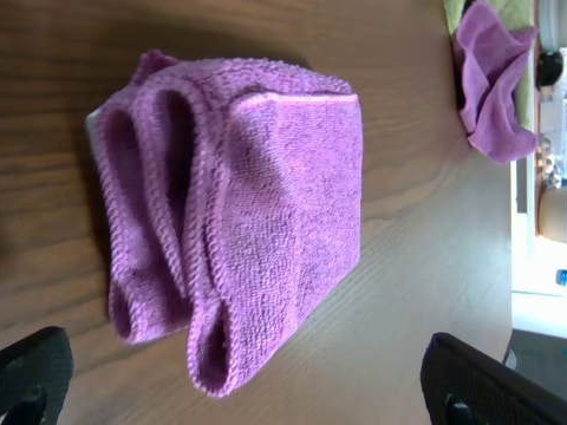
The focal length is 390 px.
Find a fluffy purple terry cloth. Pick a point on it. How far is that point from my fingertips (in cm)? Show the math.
Where the fingertips would meet: at (240, 348), depth: about 9.5 cm
Fluffy purple terry cloth: at (226, 135), depth: about 11.5 cm
Forward = object depth - fingertip depth = 11.5 - 9.5 = 2.0 cm
Right of the fingertips: about -0.4 cm
Down from the fingertips: about -5.7 cm
Straight-line distance = sqrt(forward^2 + right^2 + down^2) = sqrt(2.0^2 + (-0.4)^2 + (-5.7)^2) = 6.1 cm
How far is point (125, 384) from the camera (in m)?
0.146
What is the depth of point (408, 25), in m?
0.354
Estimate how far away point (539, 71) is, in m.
1.048
